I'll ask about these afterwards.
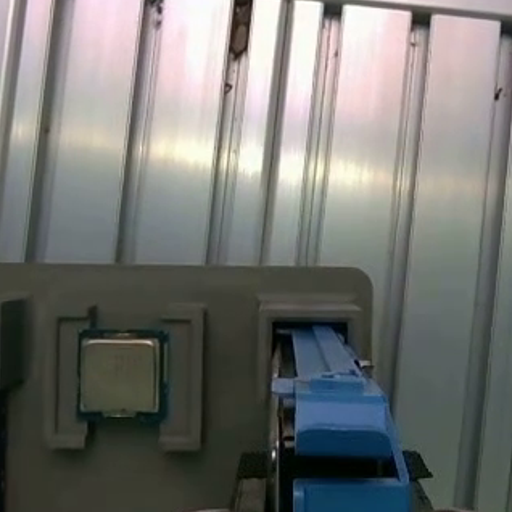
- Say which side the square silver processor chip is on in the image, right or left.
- left
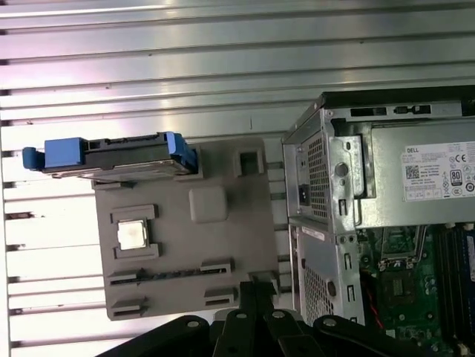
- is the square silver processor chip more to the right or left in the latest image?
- left
